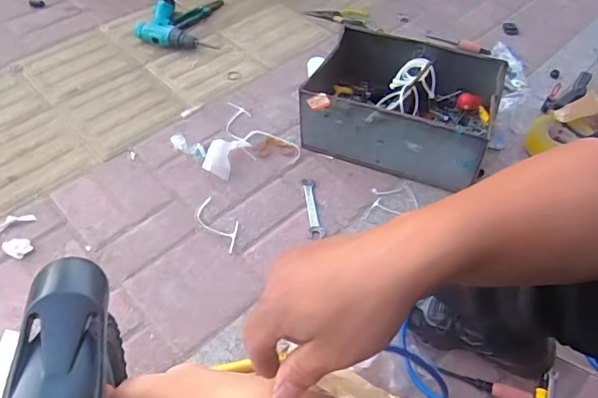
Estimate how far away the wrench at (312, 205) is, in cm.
102.1
